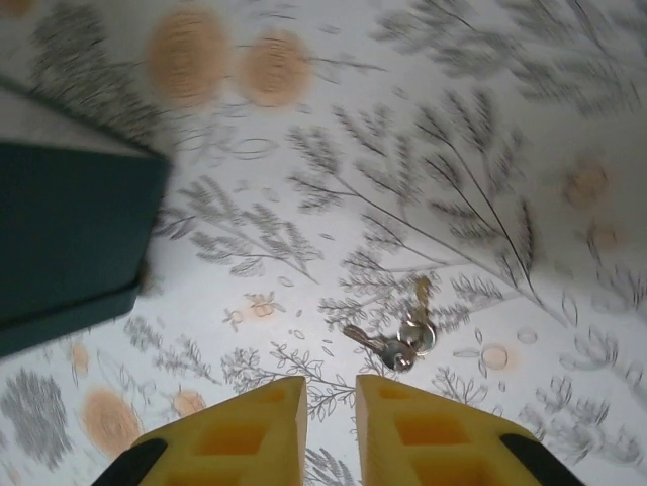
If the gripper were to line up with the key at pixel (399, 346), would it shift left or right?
Right.
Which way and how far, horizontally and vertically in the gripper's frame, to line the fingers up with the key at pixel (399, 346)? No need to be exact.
Right: 28 mm / down: 33 mm.
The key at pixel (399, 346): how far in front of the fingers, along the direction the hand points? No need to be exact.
54 mm.
